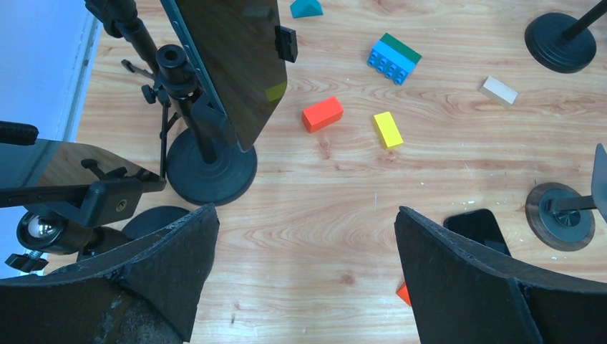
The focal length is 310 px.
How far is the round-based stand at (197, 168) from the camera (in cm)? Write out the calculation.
Real span: about 10.8 cm
Edge pixels: (167, 159), (250, 184)
Apparent span = sqrt((250 - 167)^2 + (184 - 159)^2) = 87 px
Distance from the camera = focal length * real span / apparent span = 310 * 10.8 / 87 = 38.5 cm
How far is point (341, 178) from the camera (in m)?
0.407
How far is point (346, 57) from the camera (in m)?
0.468
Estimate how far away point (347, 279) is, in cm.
36.8
